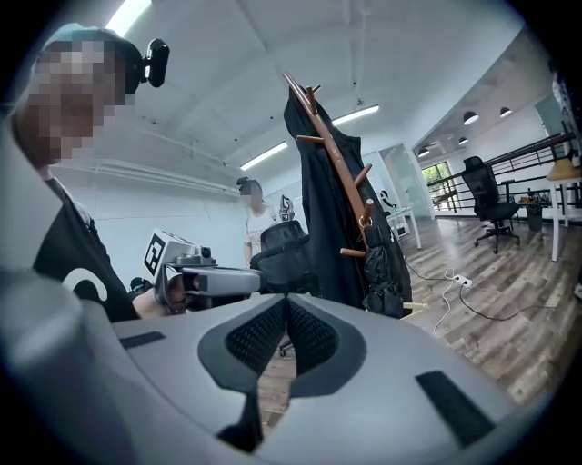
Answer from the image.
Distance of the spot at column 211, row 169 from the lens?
about 317.7 cm
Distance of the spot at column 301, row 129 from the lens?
about 48.2 cm
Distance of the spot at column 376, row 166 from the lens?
about 318.6 cm
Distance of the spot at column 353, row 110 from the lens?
about 277.9 cm
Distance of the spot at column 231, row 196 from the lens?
about 421.9 cm
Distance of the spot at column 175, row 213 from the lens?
about 237.4 cm
